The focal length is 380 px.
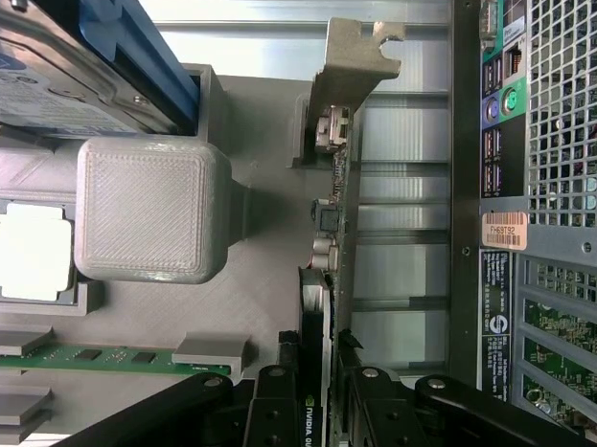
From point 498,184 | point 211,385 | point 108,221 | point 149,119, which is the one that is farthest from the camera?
point 498,184

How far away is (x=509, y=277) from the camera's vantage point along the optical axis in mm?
206

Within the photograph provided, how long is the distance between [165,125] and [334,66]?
91 mm

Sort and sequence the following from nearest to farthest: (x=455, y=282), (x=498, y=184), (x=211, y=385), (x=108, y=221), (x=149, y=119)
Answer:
(x=108, y=221)
(x=211, y=385)
(x=149, y=119)
(x=498, y=184)
(x=455, y=282)

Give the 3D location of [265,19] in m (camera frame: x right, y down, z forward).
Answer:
(-0.019, -0.117, 0.217)

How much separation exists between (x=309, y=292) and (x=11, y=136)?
0.159m

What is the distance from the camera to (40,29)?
78mm

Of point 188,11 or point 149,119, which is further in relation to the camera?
point 188,11

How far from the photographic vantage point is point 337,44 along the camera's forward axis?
9.6 centimetres

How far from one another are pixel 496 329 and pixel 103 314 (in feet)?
0.723

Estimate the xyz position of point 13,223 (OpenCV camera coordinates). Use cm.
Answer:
(-14.8, 0.0, 19.4)

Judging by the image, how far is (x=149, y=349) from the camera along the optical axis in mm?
209

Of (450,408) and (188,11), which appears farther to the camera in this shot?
(188,11)

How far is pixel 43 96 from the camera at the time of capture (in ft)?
0.413

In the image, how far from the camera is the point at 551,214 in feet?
0.499

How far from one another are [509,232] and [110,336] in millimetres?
218

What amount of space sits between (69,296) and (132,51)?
0.485ft

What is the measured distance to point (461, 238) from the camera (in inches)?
8.12

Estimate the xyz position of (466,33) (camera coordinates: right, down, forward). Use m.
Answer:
(0.090, -0.102, 0.201)

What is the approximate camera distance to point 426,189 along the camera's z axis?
221 mm

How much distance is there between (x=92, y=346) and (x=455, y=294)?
0.673ft

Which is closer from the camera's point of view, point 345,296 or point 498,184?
point 498,184

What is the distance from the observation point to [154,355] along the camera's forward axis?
0.663ft
